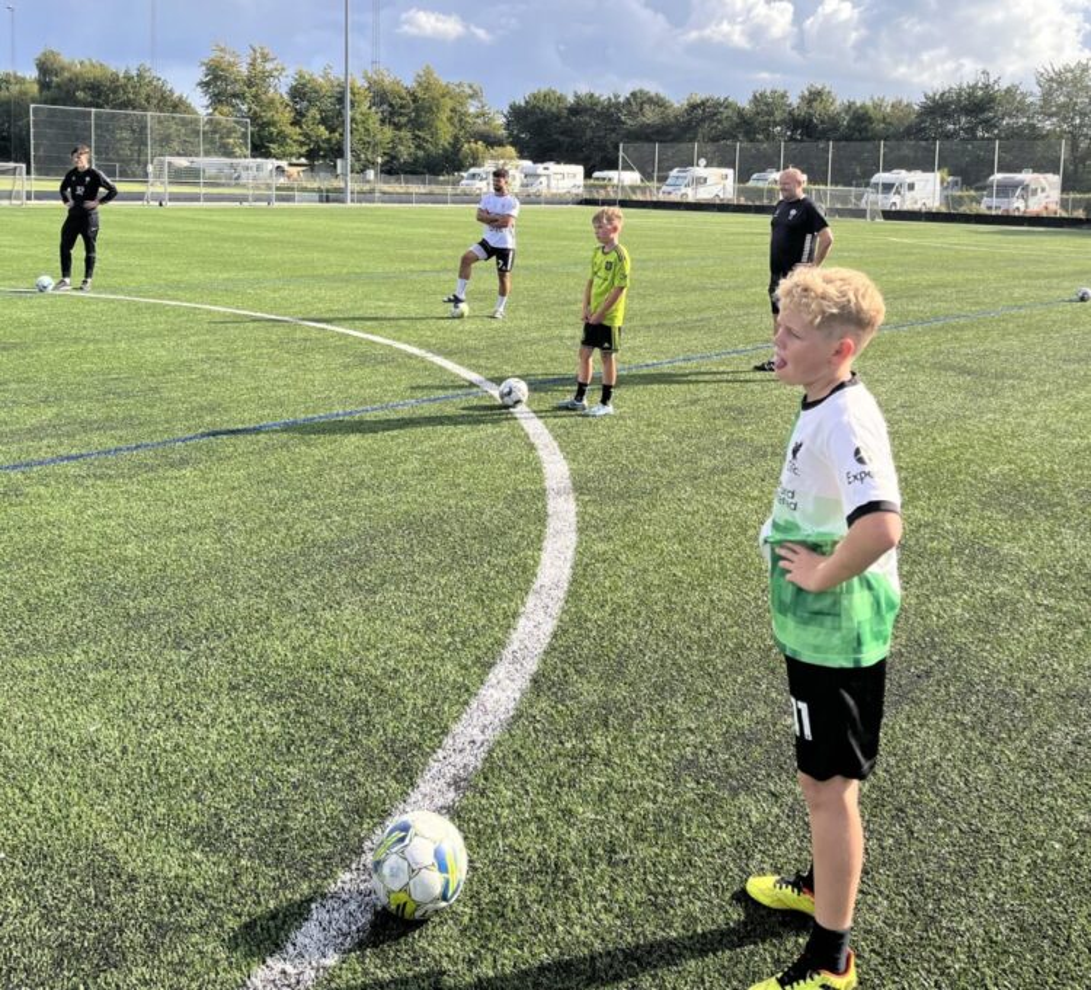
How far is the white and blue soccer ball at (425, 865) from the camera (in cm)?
261.7
